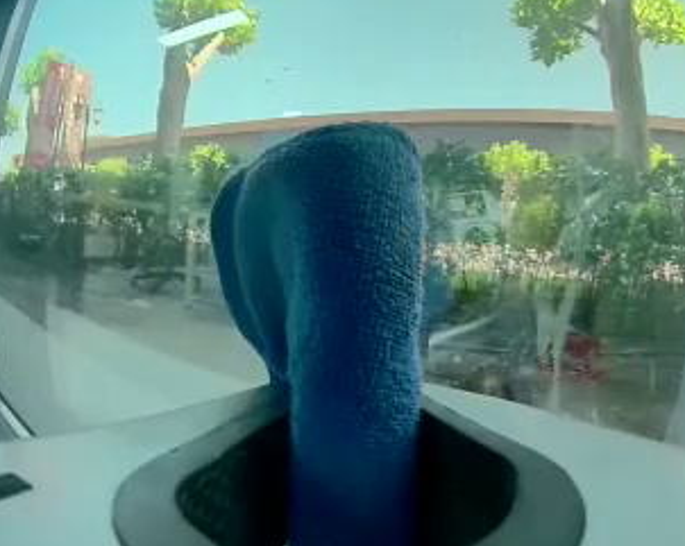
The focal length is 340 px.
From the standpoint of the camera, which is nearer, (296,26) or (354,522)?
(354,522)

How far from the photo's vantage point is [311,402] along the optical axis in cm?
7.8

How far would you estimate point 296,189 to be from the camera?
0.082 m

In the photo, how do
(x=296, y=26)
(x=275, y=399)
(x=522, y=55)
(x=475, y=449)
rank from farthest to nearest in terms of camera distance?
(x=296, y=26), (x=522, y=55), (x=275, y=399), (x=475, y=449)

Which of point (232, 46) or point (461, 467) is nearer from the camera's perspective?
point (461, 467)

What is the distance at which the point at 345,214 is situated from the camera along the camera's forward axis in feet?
0.256

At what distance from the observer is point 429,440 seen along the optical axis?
7.8 centimetres

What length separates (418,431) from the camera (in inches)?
3.07

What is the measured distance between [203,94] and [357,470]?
11.67 inches

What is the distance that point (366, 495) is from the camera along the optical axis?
0.242ft

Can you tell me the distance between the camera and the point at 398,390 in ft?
0.243

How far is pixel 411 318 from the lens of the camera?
0.243ft

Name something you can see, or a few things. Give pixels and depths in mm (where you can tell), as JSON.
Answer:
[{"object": "glass", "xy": [654, 100]}, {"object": "blue cloth", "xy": [332, 372], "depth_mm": 76}]

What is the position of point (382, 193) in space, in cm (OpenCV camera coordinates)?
(0.9, -1.9, 7.8)

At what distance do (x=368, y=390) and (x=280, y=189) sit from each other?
53mm

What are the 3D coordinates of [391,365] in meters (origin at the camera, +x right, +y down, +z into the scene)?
(0.010, 0.020, 0.073)

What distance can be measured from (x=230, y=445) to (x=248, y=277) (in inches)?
1.79

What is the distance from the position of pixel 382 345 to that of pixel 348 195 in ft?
0.114
